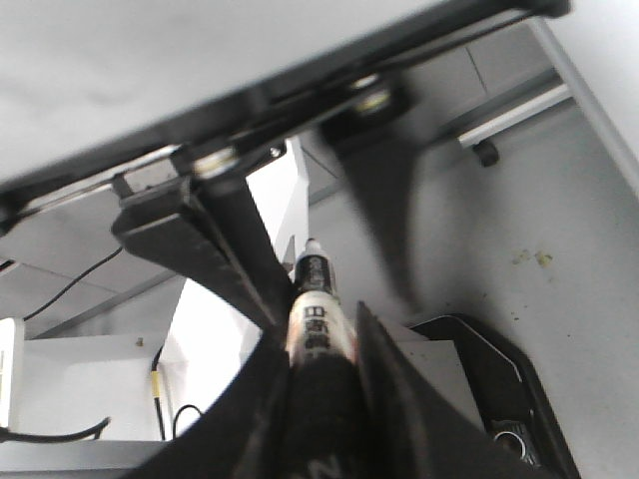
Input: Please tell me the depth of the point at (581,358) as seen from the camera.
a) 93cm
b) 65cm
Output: a
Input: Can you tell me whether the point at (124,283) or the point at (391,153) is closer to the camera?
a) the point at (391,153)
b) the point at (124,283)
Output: a
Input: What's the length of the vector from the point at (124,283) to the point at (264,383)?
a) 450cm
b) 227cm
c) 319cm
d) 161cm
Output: d
